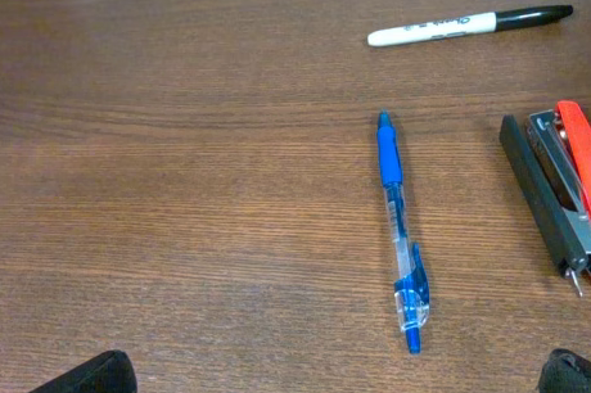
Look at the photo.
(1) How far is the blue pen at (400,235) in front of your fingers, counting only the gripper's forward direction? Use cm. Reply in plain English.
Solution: For the fingertips to be even with the blue pen at (400,235), the arm must advance 11.6 cm.
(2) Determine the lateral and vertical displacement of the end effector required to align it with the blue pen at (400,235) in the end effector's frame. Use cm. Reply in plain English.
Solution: The in-plane displacement from the gripper axis to the blue pen at (400,235) amounts to 2.9 cm to the right and 2.6 cm down.
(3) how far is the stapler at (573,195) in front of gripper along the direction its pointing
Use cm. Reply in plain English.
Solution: For the fingertips to be even with the stapler at (573,195), the arm must advance 11.0 cm.
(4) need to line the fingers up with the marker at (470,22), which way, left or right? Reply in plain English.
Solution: For alignment with the marker at (470,22), the direction of travel is right.
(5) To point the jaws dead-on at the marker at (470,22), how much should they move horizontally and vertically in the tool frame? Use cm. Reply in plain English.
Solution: To center the marker at (470,22) on the tool axis, the gripper moves 8.7 cm to the right and 7.1 cm up.
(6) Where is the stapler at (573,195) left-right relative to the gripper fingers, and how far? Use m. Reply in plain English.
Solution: The lateral shift required before the jaws line up with the stapler at (573,195) is 0.109 m to the right.
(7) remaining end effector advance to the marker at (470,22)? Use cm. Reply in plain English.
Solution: The remaining forward travel before the fingers are even with the marker at (470,22) is 24.2 cm.
